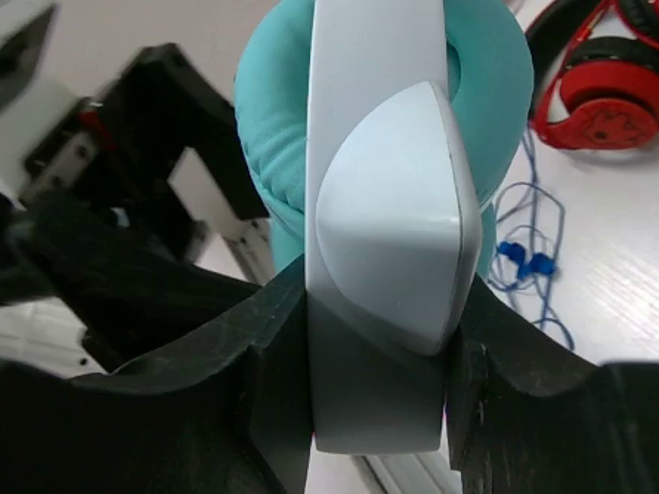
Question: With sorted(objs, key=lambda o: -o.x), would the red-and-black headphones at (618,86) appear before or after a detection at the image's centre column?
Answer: Before

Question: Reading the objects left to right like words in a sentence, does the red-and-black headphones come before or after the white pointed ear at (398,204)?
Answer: After

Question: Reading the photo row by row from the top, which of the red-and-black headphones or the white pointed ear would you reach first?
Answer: The red-and-black headphones

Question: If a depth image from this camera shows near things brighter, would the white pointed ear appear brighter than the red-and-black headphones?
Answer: Yes

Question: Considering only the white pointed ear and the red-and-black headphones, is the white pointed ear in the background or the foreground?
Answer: The foreground

